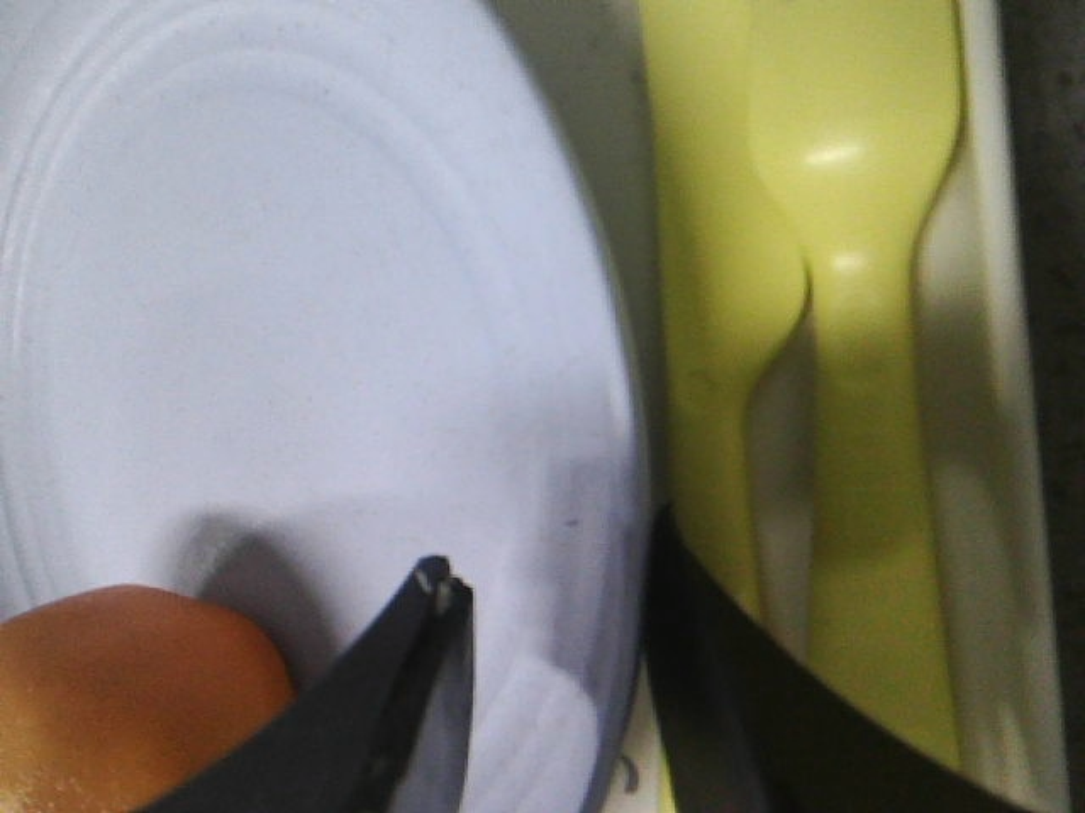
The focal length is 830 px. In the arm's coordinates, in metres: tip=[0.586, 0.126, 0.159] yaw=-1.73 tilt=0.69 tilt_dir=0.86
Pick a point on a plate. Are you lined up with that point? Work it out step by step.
Plate: pixel (314, 354)
Spot straight below the gripper: (617, 589)
Gap right in the picture: about -0.066 m
Gap up in the picture: about 0.039 m
Picture right, in the arm's axes = (cos(yaw), sin(yaw)) = (cos(-1.73), sin(-1.73)) = (-0.159, -0.987)
Picture up, in the arm's axes = (-sin(yaw), cos(yaw)) = (0.987, -0.159)
Move = gap right * picture right + gap up * picture up = -0.066 * (-0.159, -0.987) + 0.039 * (0.987, -0.159) = (0.049, 0.059) m
Target = tip + move = (0.586, 0.126) + (0.049, 0.059) = (0.635, 0.185) m
Distance to move = sqrt(0.049^2 + 0.059^2) = 0.077 m
Lined up (within 0.02 m)? 0.077 >= 0.02, so no
